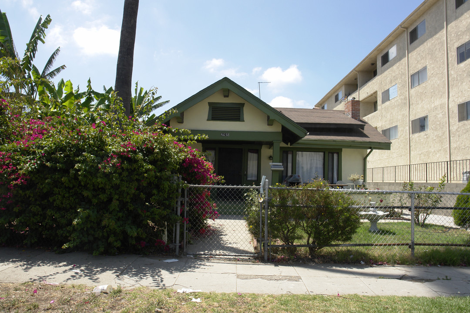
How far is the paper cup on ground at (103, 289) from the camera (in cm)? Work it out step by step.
Opposite edges: (92, 292), (112, 287)
Actual size ≈ 25.6 cm
Apparent size = sqrt((112 - 92)^2 + (292 - 287)^2) = 21 px
Focal length ≈ 310 px
Depth = focal length * actual size / apparent size = 310 * 25.6 / 21 = 377.9 cm
